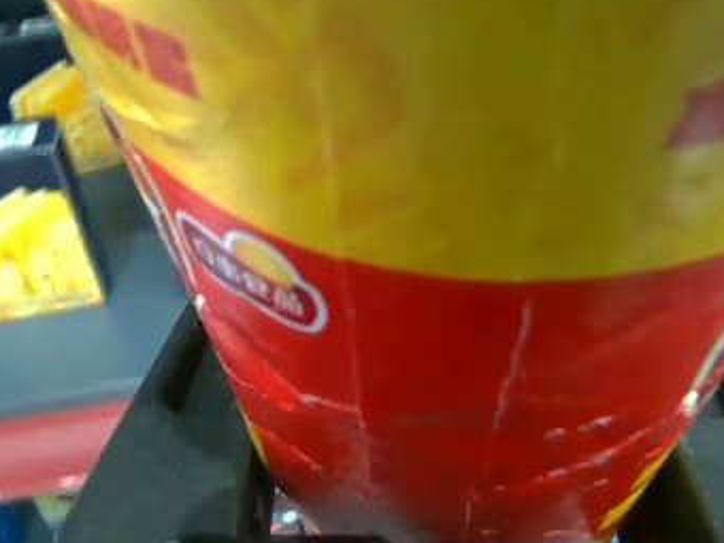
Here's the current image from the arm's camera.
### Is the spot at [429, 326] out past 2 cm from the camera? (Y/N)
Y

### So how far away from us is the spot at [224, 424] in this picture? (Unit: centimetres)
8.5 cm

### From where this photo was taken, how far away is the spot at [120, 478]? (Unit: centimetres)
7.8 cm

### camera to the spot at [205, 416] distance pls
(Unit: centimetres)
8.6 cm

### What's the distance between the spot at [120, 478] and the spot at [18, 79]? (Unit: centimetres)
44.5 cm

### For the log: distance between the spot at [429, 326] and the spot at [250, 214]? (Unit: centimetres)
1.5 cm

### How far into the scene is the spot at [250, 214], counting from the camera? (Unit: centimetres)
4.7 cm

